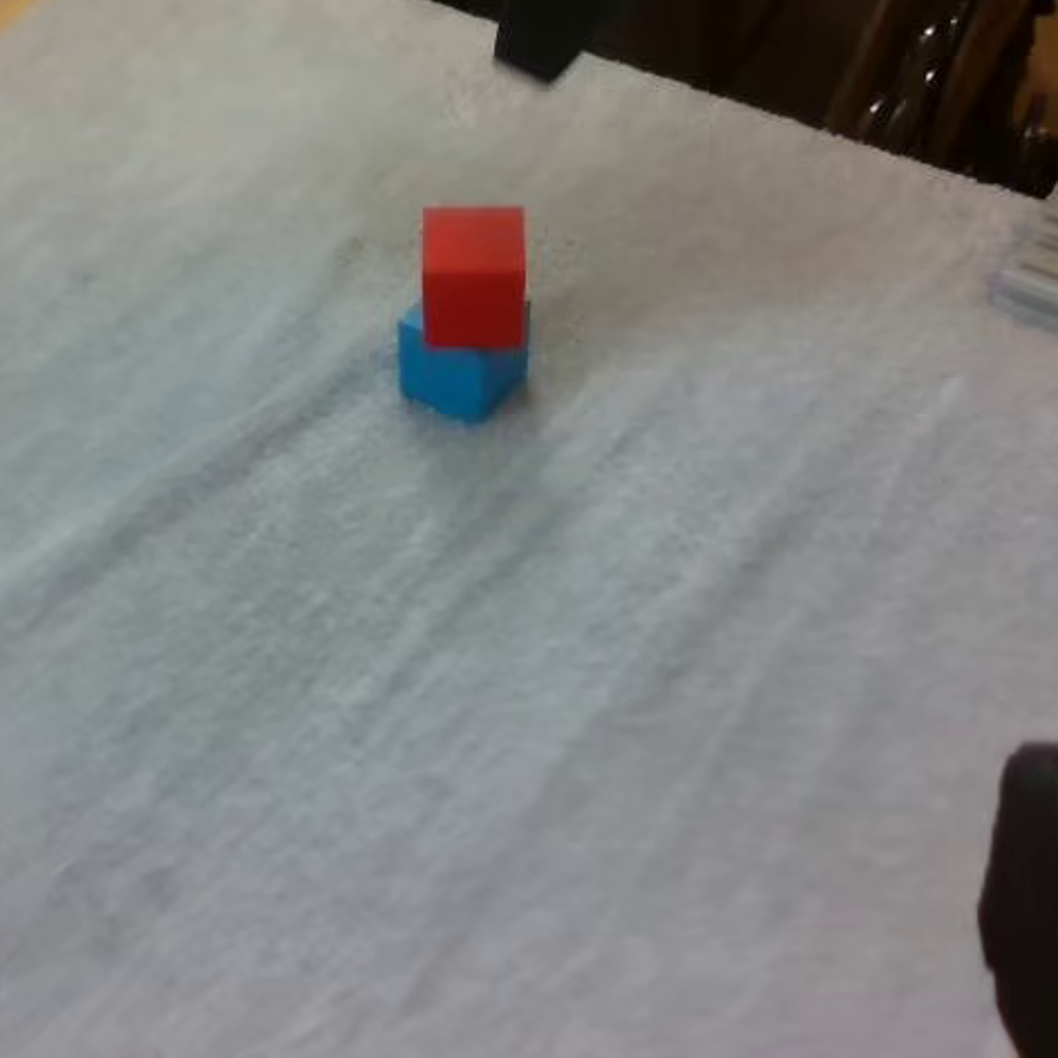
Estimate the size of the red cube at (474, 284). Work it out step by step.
Physical size ≈ 5.3 cm
Opposite edges: (474, 209), (474, 347)
Size in pixels = 347 - 209 = 138 px
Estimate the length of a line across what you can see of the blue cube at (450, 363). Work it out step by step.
Physical size ≈ 5.2 cm
Opposite edges: (399, 363), (526, 363)
Size in pixels = 526 - 399 = 127 px
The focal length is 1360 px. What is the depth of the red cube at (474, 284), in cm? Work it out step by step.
Depth = focal length × physical size / size in pixels = 1360 × 5.3 / 138 = 52.2 cm
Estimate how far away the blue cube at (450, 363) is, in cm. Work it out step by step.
Depth = focal length × physical size / size in pixels = 1360 × 5.2 / 127 = 55.7 cm
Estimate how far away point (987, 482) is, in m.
0.512
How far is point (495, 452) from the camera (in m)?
0.537
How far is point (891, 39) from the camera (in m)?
1.228
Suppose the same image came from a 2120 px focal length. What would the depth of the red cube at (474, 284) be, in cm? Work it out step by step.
Depth = focal length × physical size / size in pixels = 2120 × 5.3 / 138 = 81.4 cm
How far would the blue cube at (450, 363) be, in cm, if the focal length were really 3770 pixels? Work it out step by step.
Depth = focal length × physical size / size in pixels = 3770 × 5.2 / 127 = 154.4 cm
